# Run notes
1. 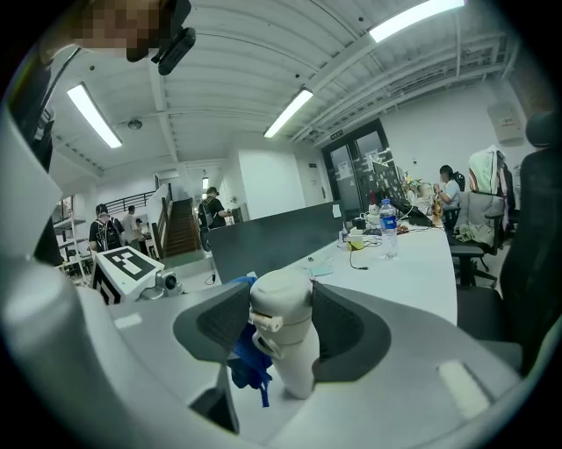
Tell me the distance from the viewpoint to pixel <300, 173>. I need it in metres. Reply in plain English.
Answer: From the lens, pixel <300, 173> is about 3.28 metres away.
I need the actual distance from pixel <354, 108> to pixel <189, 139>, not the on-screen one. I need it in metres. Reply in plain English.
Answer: Measured point to point, pixel <354, 108> and pixel <189, 139> are 3.62 metres apart.
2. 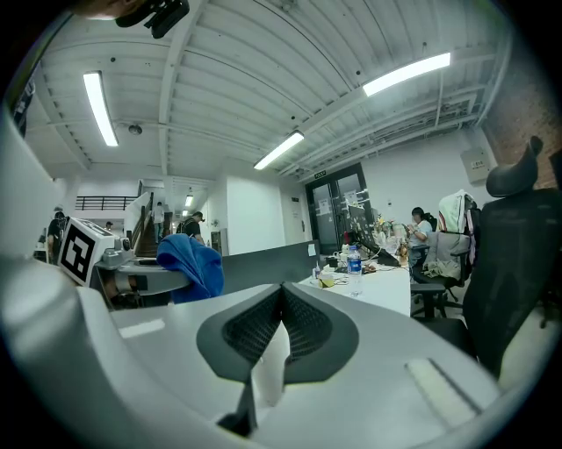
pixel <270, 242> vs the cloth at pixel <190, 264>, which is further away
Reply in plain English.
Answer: Out of pixel <270, 242> and the cloth at pixel <190, 264>, the one further from the camera is pixel <270, 242>.
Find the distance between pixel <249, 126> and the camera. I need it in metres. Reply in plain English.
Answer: From where the picture was taken, pixel <249, 126> is about 1.98 metres away.
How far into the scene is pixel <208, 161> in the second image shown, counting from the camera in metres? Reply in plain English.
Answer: Pixel <208, 161> in the second image shown sits 2.73 metres from the camera.
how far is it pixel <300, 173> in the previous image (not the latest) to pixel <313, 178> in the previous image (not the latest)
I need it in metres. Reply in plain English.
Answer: Taking depth into account, pixel <300, 173> in the previous image (not the latest) and pixel <313, 178> in the previous image (not the latest) are 0.46 metres apart.
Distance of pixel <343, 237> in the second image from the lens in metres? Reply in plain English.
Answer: The image puts pixel <343, 237> in the second image at a depth of 1.22 metres.
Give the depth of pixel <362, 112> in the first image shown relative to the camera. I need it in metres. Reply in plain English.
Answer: As far as I can tell, pixel <362, 112> in the first image shown is 2.27 metres from the camera.
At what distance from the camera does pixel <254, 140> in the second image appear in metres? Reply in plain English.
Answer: Pixel <254, 140> in the second image is at a depth of 2.33 metres.
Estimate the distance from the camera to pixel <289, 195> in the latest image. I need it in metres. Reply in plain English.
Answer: The estimated depth of pixel <289, 195> in the latest image from the camera is 3.76 metres.
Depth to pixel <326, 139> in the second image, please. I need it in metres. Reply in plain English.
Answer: The z-distance from the camera to pixel <326, 139> in the second image is 2.49 metres.
